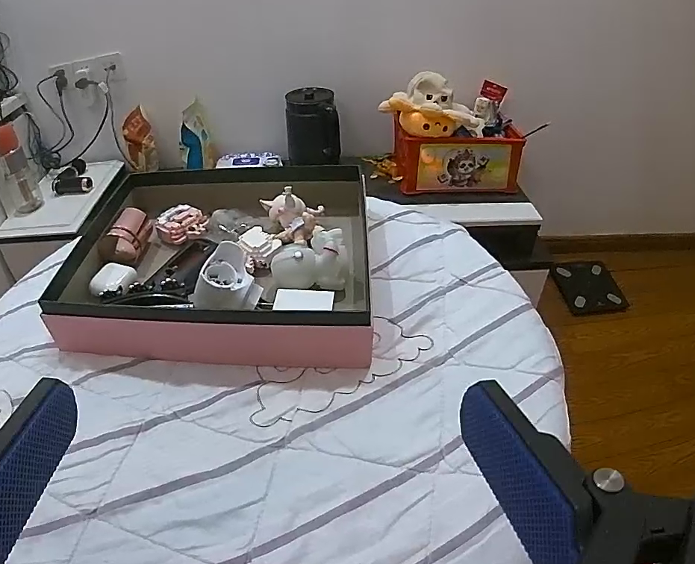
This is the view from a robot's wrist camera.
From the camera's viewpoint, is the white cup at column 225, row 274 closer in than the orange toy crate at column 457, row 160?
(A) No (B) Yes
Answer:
(B)
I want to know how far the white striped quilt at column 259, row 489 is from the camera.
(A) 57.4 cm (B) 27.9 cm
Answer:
(B)
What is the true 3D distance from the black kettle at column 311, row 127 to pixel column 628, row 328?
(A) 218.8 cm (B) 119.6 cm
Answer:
(B)
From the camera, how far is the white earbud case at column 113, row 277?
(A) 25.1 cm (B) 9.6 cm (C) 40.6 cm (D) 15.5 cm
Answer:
(C)
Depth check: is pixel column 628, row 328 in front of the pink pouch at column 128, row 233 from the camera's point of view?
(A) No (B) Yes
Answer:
(A)
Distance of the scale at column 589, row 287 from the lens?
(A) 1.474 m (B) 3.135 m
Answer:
(A)
